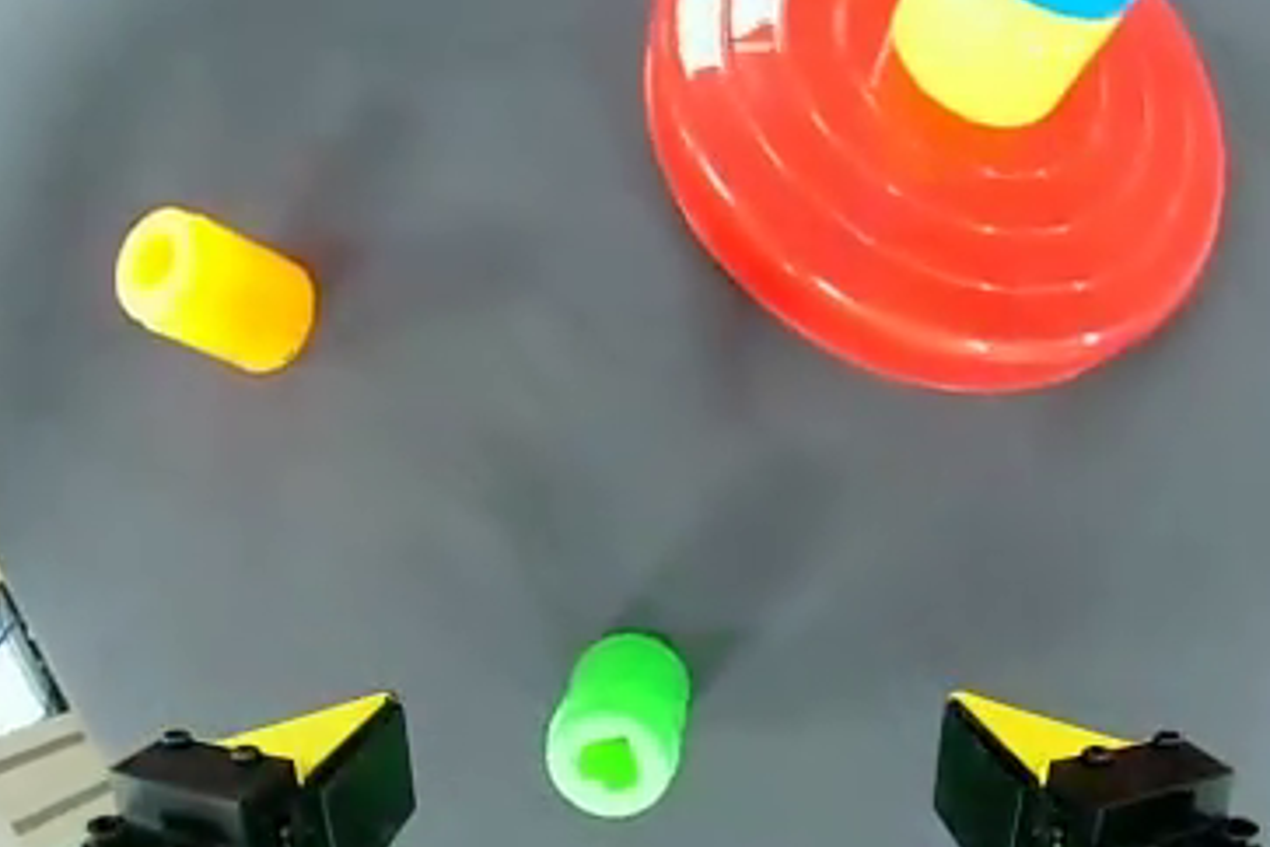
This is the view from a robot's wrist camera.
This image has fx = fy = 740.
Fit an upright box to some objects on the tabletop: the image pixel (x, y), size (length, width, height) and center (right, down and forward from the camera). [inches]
1. green plastic cylinder: [614, 740]; [1.0, 0.9, 2.1]; [-0.1, 2.3, 5.7] in
2. orange plastic cylinder: [194, 281]; [1.3, 1.2, 2.1]; [-4.1, -1.2, 6.5] in

